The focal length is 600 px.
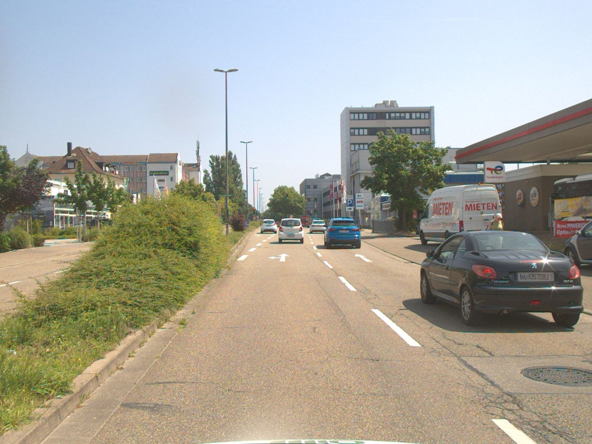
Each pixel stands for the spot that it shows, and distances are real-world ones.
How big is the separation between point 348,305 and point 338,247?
2098 centimetres

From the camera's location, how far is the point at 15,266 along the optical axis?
23226mm

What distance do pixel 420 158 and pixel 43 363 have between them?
4459 cm

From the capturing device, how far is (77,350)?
19.3ft

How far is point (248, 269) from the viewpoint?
703 inches

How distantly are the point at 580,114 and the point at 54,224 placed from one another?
55290 mm

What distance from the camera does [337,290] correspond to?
43.1 feet

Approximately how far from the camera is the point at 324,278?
1577 cm

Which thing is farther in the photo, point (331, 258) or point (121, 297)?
point (331, 258)

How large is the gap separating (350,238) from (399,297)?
19.0 metres

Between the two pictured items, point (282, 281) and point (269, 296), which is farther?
point (282, 281)

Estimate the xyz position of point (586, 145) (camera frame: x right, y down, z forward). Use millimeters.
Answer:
(16253, -4076, 33685)

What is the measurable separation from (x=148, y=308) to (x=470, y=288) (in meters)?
4.73

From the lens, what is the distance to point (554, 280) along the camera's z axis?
26.1ft

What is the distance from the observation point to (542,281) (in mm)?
7241

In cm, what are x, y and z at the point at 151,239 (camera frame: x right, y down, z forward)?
(-271, 31, 1116)

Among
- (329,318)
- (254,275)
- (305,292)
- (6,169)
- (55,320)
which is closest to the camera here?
(55,320)

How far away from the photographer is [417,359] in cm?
663

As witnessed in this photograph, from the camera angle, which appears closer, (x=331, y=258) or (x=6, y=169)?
(x=331, y=258)

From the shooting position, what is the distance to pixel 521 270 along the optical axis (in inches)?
313

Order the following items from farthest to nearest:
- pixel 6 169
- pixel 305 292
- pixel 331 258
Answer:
pixel 6 169
pixel 331 258
pixel 305 292

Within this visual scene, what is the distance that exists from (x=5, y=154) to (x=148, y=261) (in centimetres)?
2404

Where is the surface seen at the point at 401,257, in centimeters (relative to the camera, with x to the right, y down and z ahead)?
(431, 137, 2449)
